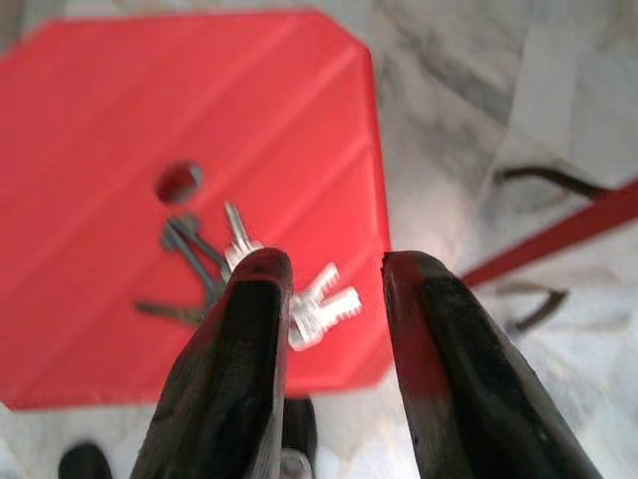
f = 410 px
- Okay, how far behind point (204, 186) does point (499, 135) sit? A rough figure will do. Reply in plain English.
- I'd say 19in.
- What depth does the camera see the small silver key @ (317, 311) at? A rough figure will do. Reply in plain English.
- 10in.
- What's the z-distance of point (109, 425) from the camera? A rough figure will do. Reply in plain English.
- I'd say 25in.
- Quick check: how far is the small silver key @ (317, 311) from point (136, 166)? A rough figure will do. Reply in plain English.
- It's about 6in.
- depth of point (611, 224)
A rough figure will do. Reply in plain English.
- The depth is 9in.
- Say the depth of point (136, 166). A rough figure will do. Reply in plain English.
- Maybe 10in.
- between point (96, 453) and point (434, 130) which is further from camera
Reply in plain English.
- Looks like point (434, 130).
